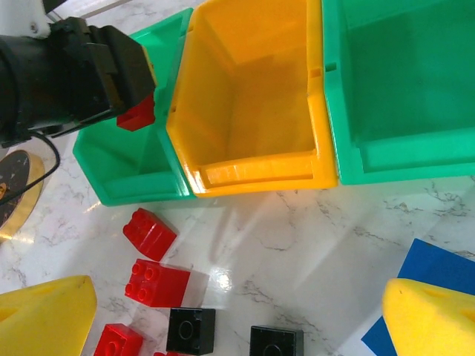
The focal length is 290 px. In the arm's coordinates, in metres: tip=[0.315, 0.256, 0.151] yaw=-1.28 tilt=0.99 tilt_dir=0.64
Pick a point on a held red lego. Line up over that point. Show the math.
Held red lego: pixel (135, 115)
Going straight down, the gripper lands at: (331, 312)
Error right in the image: about -0.111 m
Error up in the image: about 0.140 m
Image right, in the arm's axes = (cos(yaw), sin(yaw)) = (cos(-1.28), sin(-1.28)) = (0.287, -0.958)
Image up, in the arm's axes = (-sin(yaw), cos(yaw)) = (0.958, 0.287)
Move = error right * image right + error up * image up = -0.111 * (0.287, -0.958) + 0.140 * (0.958, 0.287) = (0.102, 0.147) m
New position = tip + move = (0.315, 0.256) + (0.102, 0.147) = (0.417, 0.403) m
Distance to move = sqrt(0.102^2 + 0.147^2) = 0.179 m
Already lined up (within 0.02 m)? 0.179 >= 0.02, so no
